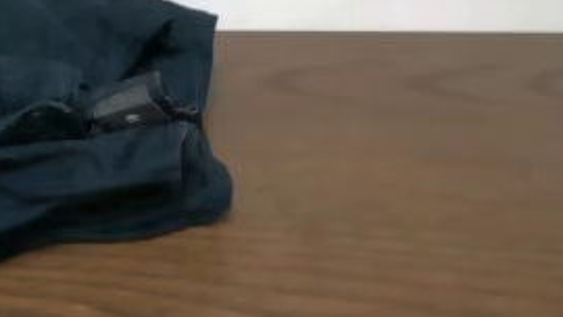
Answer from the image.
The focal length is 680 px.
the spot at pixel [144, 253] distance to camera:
14.2 inches
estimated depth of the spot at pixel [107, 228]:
14.1 inches
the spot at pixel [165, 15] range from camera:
18.1 inches
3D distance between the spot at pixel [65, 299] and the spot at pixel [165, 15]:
8.5 inches
